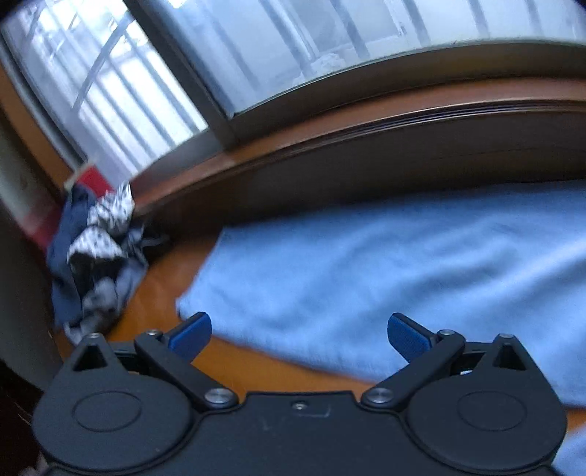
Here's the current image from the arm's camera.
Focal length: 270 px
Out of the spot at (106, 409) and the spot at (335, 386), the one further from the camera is the spot at (335, 386).
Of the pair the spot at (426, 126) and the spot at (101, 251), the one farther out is the spot at (101, 251).
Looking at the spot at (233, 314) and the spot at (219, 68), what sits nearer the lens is the spot at (233, 314).
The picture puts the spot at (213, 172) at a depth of forty-two centimetres.
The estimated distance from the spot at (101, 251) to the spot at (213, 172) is thirty-five centimetres.
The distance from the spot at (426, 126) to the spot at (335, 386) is twenty-six centimetres.
